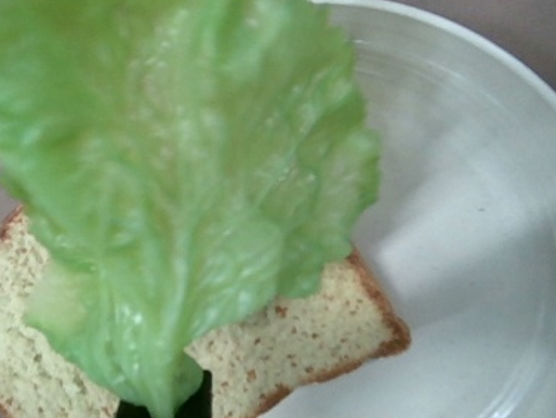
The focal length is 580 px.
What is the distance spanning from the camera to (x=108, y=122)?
11.6cm

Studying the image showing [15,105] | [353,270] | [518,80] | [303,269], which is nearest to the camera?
[15,105]

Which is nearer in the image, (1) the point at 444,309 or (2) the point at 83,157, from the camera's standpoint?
(2) the point at 83,157

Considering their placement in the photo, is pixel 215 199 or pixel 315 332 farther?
pixel 315 332

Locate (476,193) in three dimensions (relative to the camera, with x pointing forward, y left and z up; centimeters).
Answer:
(20.0, -6.6, 0.5)

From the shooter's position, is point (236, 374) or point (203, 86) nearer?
point (203, 86)

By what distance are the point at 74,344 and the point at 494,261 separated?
0.143m

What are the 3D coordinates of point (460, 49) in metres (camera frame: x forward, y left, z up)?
(0.175, -0.053, 0.047)

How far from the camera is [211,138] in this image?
12.3 cm

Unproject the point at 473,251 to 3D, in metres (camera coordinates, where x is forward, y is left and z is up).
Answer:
(0.204, -0.066, -0.014)

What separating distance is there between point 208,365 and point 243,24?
12.2 cm

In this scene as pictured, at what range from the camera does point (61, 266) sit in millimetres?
122

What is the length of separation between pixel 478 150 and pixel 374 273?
55 millimetres

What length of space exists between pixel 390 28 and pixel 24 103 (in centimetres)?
11.5

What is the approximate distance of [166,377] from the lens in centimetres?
12.0

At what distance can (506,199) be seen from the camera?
196 millimetres

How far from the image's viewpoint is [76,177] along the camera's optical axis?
0.115 m

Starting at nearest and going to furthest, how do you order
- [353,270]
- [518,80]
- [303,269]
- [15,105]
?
1. [15,105]
2. [303,269]
3. [518,80]
4. [353,270]

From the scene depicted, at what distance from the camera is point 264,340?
197mm

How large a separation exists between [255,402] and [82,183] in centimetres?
11.6

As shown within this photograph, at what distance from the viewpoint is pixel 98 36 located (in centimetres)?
11.4

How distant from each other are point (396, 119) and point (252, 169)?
0.286 feet

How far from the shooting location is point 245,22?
0.121m
